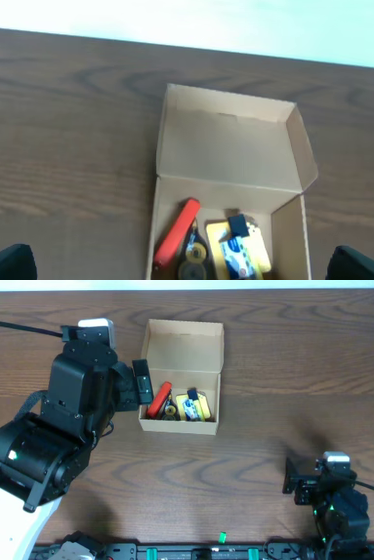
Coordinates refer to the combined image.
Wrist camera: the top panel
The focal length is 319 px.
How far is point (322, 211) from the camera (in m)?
0.518
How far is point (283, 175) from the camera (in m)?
0.428
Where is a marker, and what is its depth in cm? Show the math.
Location: (177, 232)
Edges: (157, 266), (197, 200)
Apparent size = sqrt((197 - 157)^2 + (266 - 200)^2) = 77 px
Physical size: about 10.3 cm
Depth = focal length * physical size / apparent size = 319 * 10.3 / 77 = 42.7 cm
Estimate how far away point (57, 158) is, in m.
0.496
